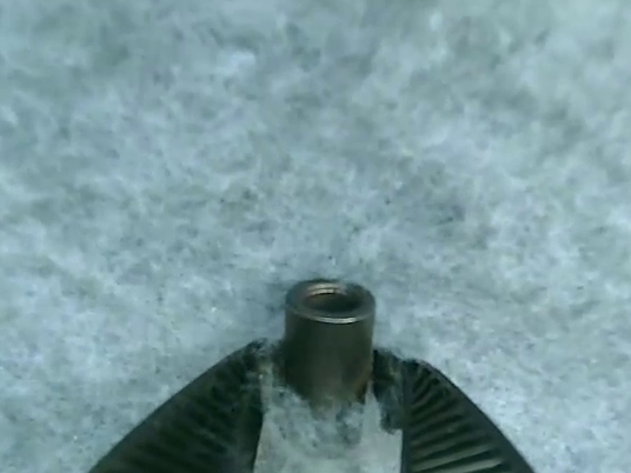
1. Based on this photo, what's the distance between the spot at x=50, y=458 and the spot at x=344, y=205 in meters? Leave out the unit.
0.099
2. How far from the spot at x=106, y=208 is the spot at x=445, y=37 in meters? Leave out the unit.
0.070
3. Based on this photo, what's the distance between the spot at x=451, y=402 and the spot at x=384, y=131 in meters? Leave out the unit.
0.052
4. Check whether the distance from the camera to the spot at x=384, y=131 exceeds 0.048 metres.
yep
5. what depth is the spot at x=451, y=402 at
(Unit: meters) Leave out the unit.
0.098
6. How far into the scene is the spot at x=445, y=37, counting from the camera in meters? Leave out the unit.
0.088
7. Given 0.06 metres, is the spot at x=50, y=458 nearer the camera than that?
nope
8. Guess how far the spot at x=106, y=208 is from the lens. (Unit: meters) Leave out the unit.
0.105
